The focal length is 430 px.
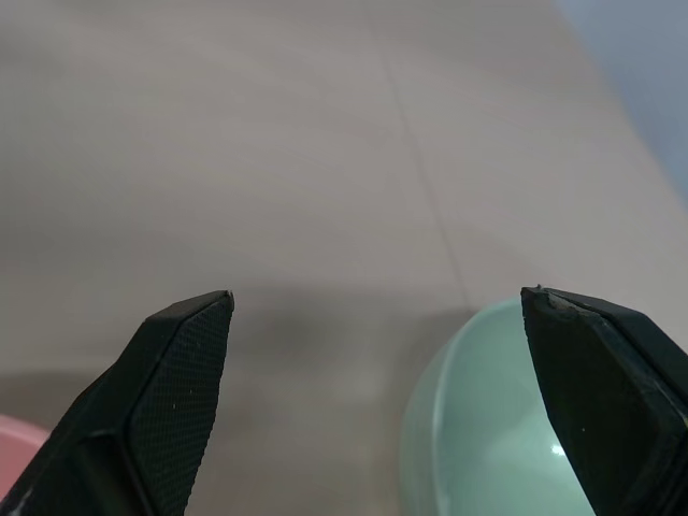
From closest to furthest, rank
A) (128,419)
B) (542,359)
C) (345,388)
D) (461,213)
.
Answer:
1. (128,419)
2. (542,359)
3. (345,388)
4. (461,213)

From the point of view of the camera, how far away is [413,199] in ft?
0.827

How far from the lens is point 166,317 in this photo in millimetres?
78

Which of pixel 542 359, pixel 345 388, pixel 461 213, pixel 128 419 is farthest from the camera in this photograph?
pixel 461 213

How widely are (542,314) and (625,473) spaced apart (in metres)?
0.034

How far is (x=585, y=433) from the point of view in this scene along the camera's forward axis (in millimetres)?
73

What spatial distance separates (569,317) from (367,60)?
0.857 feet

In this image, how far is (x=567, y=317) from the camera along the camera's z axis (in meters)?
0.080

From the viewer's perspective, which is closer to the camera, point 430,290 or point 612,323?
point 612,323

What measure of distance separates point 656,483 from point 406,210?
0.642ft

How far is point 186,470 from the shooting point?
0.243 ft

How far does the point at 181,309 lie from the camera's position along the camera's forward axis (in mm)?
83

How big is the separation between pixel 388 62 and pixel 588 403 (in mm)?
286

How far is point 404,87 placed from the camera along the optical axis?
300 mm

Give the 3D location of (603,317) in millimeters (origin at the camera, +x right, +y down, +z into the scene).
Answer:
(47, 11, 74)

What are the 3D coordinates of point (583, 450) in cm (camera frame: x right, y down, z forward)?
(4.3, 3.4, 7.4)

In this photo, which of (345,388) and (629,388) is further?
(345,388)

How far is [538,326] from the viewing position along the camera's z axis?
0.302 feet

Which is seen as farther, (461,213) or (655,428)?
(461,213)

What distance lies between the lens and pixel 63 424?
0.059 meters

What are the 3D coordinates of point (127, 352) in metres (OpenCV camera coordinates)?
(-0.035, 0.015, 0.069)

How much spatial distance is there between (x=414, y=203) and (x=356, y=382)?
0.388ft
